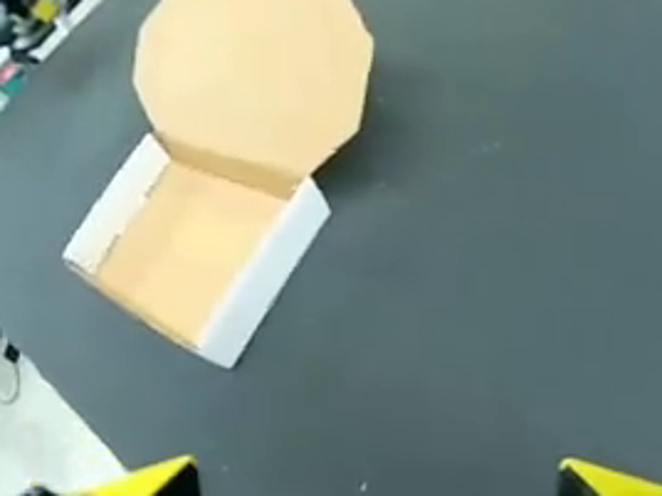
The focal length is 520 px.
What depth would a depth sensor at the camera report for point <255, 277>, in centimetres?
35.0
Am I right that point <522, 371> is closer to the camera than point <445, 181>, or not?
Yes.
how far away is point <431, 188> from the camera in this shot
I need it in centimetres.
37.7
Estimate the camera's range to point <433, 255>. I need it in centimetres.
34.9
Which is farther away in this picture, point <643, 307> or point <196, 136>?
point <196, 136>
